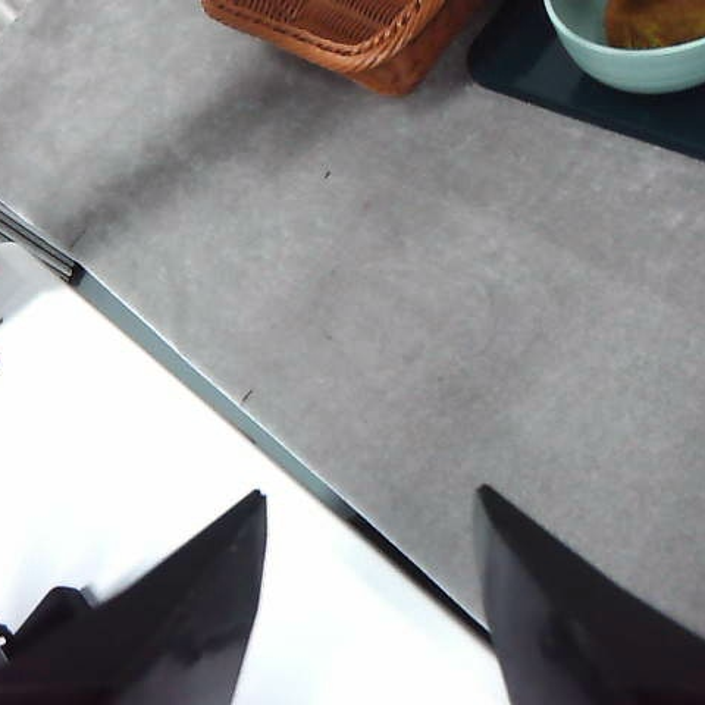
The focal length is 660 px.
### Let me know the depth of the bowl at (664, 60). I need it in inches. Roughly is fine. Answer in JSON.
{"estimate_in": 12}

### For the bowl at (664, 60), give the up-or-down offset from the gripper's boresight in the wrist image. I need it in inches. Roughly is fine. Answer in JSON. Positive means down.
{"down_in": -3}

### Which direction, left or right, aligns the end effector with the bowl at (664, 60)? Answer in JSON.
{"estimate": "right"}

